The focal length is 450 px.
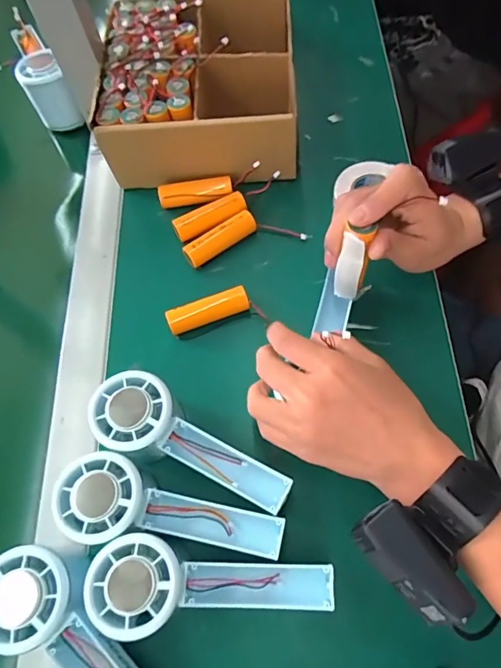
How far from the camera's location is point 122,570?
0.269 metres

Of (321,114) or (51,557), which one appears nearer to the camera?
(51,557)

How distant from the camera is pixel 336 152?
0.489 meters

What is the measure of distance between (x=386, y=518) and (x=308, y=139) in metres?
0.400

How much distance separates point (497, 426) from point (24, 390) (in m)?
1.052

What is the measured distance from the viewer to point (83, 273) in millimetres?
435

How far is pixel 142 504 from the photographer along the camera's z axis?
0.981 feet

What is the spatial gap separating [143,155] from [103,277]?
121 mm

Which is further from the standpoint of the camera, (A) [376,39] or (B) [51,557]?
(A) [376,39]

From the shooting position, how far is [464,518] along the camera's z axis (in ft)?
0.791

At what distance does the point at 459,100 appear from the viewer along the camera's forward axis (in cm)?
69.1

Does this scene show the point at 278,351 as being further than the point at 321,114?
No

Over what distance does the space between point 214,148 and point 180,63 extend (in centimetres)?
9.1

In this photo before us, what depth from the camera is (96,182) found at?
1.590 feet

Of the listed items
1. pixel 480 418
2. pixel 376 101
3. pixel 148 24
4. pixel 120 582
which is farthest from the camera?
pixel 376 101

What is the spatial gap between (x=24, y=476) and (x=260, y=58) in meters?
1.038

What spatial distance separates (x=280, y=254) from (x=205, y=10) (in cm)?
25.3

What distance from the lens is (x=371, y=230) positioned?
30.2cm

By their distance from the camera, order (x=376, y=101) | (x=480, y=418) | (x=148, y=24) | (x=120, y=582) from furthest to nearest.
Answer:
1. (x=376, y=101)
2. (x=148, y=24)
3. (x=480, y=418)
4. (x=120, y=582)

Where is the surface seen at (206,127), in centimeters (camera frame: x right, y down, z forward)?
(-3.8, -18.1, 41.0)

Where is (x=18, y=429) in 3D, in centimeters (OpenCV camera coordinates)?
(-55.4, 23.2, 110.4)

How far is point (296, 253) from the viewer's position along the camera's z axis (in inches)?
16.98

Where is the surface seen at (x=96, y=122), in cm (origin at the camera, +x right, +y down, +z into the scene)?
(-13.4, -18.5, 41.7)
